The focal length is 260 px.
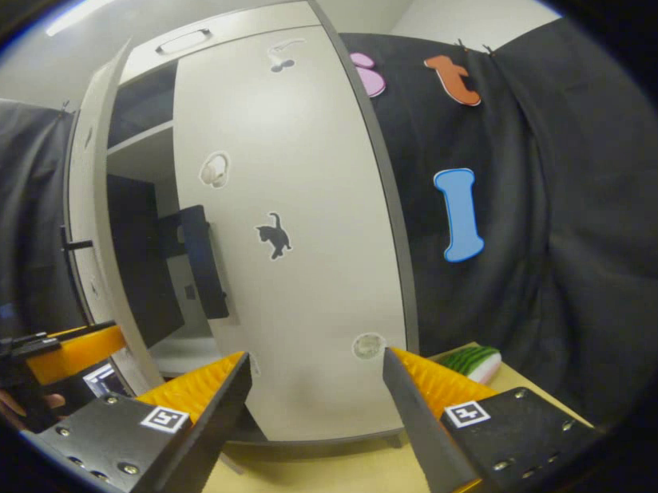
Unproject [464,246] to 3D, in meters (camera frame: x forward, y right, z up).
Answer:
(0.668, 0.395, 0.002)

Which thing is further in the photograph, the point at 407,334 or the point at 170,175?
the point at 170,175

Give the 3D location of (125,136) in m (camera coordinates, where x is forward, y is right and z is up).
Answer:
(0.406, -0.481, 0.307)

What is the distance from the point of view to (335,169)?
277mm

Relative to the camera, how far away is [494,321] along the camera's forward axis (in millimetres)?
689

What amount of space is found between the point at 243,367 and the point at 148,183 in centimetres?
63.7

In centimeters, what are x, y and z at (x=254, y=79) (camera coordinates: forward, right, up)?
(26.4, -9.6, 25.9)

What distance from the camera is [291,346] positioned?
11.67 inches

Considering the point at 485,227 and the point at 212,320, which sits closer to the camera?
the point at 212,320

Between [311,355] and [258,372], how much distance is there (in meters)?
0.083

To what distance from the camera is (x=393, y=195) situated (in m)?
0.277

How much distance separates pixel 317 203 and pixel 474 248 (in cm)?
59.4

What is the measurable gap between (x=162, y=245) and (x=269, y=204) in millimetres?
454

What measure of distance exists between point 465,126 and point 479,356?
73.4 cm

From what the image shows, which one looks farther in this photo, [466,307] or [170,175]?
[466,307]

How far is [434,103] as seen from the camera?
0.622 m

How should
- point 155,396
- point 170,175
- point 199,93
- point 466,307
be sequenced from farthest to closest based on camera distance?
point 466,307 → point 170,175 → point 199,93 → point 155,396

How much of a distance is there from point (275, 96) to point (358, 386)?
0.455 metres

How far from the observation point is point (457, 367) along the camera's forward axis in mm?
453

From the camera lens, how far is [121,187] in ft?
1.353

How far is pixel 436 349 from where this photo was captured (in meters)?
0.704

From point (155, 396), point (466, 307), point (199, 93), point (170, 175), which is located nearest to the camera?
point (155, 396)

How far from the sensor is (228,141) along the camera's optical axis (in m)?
0.272
